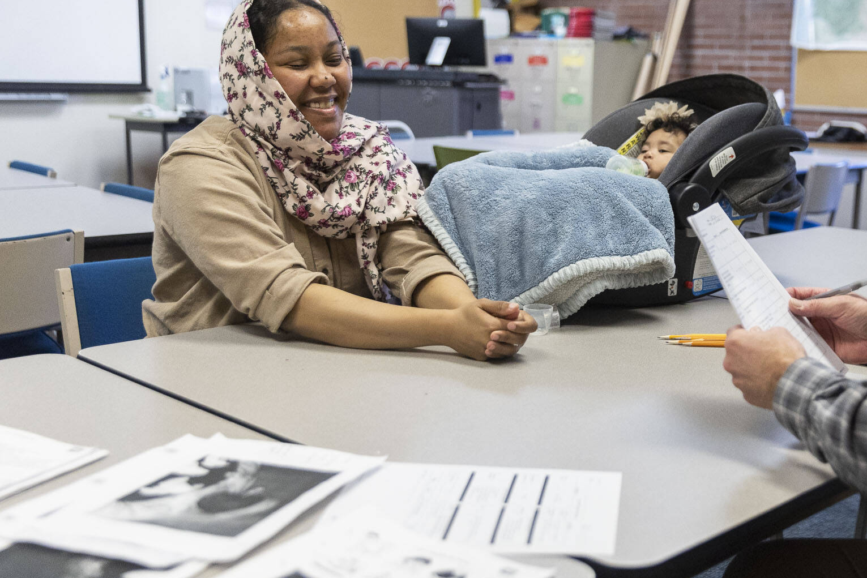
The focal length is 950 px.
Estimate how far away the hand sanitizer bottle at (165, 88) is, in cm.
641.8
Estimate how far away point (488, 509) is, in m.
0.96
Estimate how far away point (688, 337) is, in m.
1.60
